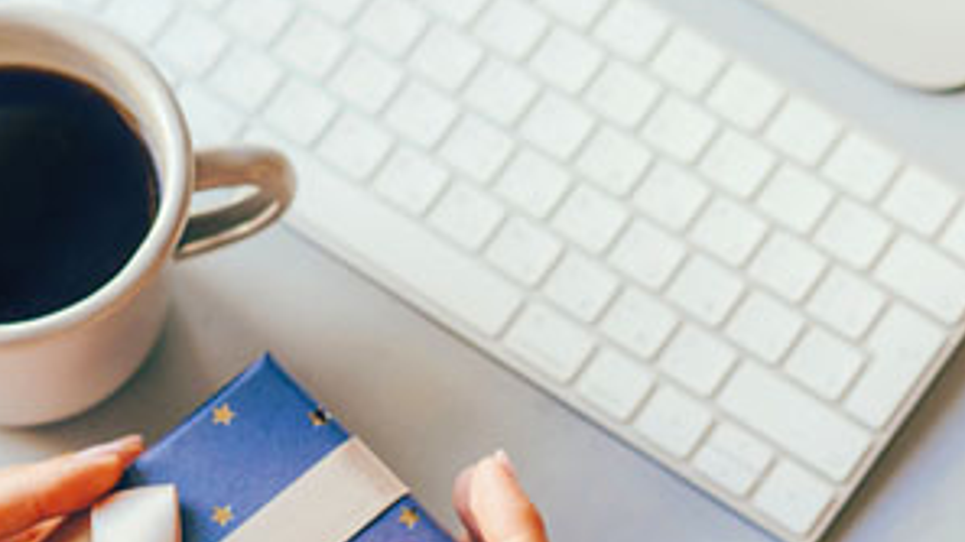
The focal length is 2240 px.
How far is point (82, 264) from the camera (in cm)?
56.7
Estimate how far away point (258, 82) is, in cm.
63.2
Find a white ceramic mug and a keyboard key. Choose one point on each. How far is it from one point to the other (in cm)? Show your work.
White ceramic mug: at (86, 326), depth ≈ 54.1 cm
Keyboard key: at (414, 248), depth ≈ 62.7 cm
Difference across the image ≈ 8.9 cm
Depth difference = 62.7 - 54.1 = 8.6 cm
Straight-line distance = sqrt(difference across the image^2 + depth difference^2) = sqrt(8.9^2 + 8.6^2) = 12.4 cm
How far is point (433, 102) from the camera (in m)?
0.632
